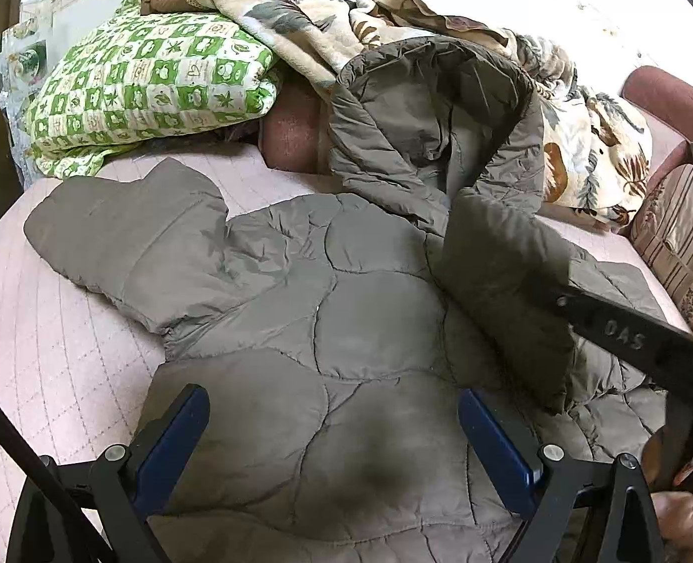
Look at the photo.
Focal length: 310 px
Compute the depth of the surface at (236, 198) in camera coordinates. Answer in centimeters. 37.4 centimeters from the camera.
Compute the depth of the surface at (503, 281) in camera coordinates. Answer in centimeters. 19.2 centimeters from the camera.
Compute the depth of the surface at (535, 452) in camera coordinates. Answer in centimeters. 6.6 centimeters from the camera.
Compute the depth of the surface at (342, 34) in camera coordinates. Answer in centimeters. 34.9 centimeters from the camera.
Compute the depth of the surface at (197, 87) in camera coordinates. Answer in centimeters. 30.4 centimeters from the camera.
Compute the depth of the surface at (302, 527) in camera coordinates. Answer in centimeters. 11.3 centimeters from the camera.
